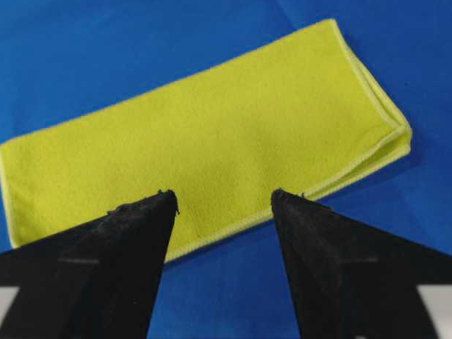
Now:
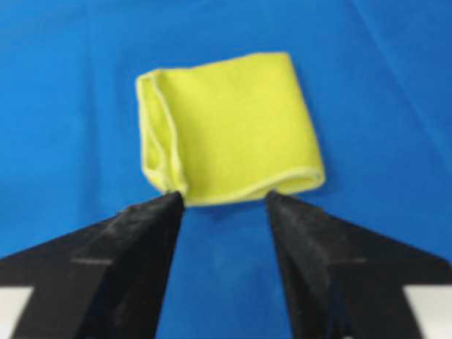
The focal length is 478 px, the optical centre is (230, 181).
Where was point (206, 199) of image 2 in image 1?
hidden
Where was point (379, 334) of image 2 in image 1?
on the gripper
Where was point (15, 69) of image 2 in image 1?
out of view
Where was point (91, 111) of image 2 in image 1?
out of view
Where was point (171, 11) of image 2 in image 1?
[74, 34]
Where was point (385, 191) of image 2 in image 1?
hidden
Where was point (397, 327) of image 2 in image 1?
on the gripper
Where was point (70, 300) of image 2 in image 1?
on the gripper
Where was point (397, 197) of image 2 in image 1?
hidden
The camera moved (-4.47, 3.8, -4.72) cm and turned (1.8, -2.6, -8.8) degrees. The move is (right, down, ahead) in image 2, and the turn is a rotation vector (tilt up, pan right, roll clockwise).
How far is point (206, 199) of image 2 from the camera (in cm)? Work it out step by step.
In image 1: hidden, so can't triangulate
Depth ~ 36.8 cm
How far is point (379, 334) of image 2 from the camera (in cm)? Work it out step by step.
In image 1: it moves with the camera, so can't triangulate
Depth ~ 7.7 cm
